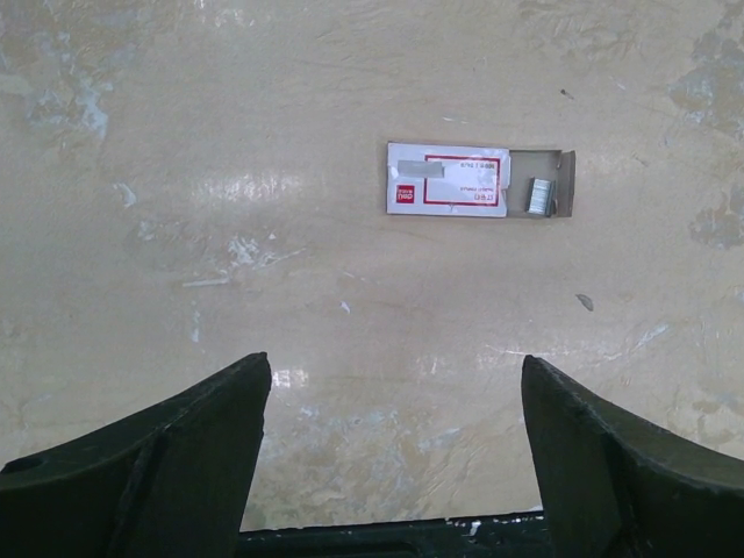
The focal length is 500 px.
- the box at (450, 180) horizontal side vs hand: Right
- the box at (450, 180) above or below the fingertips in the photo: Above
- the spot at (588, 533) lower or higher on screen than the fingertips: Lower
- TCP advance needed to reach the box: 15 cm
